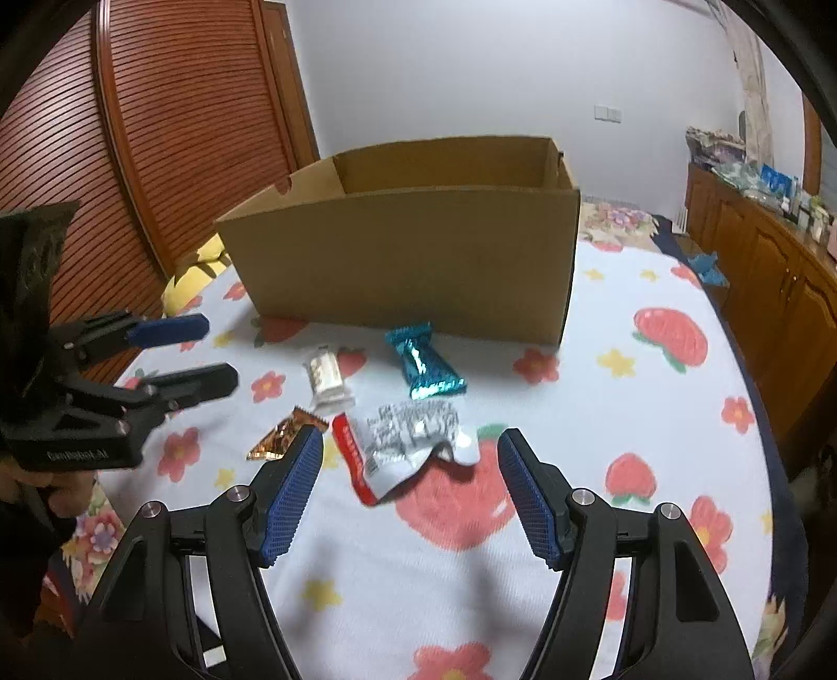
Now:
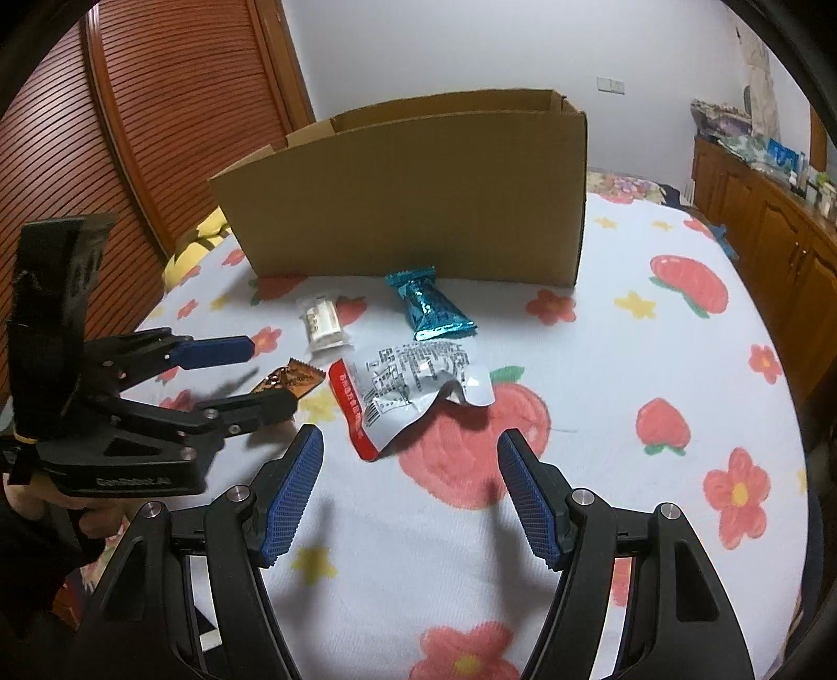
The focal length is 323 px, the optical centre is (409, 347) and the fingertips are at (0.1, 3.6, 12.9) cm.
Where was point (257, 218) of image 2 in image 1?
[262, 262]
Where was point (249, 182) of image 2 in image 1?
[256, 229]
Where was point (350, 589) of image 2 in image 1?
[352, 614]
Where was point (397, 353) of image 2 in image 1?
[395, 411]
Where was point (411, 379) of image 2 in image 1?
[407, 438]
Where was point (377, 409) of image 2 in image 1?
[377, 463]
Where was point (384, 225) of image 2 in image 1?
[384, 283]
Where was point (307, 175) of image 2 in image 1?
[312, 231]
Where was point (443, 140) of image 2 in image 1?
[444, 211]
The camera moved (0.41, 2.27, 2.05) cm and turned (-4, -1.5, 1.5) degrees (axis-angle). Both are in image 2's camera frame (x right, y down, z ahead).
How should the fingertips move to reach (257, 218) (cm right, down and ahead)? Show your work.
Same point in image 1: (262, 262)
Lens distortion: too large to triangulate
Depth by eye ≈ 25.0 cm
Right of the camera ≈ -13.7 cm
Down from the camera ≈ -11.6 cm
Offset = (right, down, depth) − fingertips = (-13.7, -11.6, 25.0) − (0.1, 3.6, 12.9) = (-13.8, -15.2, 12.1) cm
Between the fingers? no
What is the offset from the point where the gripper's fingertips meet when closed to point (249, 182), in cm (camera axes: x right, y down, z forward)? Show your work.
Same point in image 1: (256, 229)
Lens distortion: too large to triangulate
Depth by eye ≈ 21.7 cm
Right of the camera ≈ -13.2 cm
Down from the camera ≈ -13.6 cm
Offset = (right, down, depth) − fingertips = (-13.2, -13.6, 21.7) − (0.1, 3.6, 12.9) = (-13.3, -17.2, 8.8) cm
Between the fingers? no
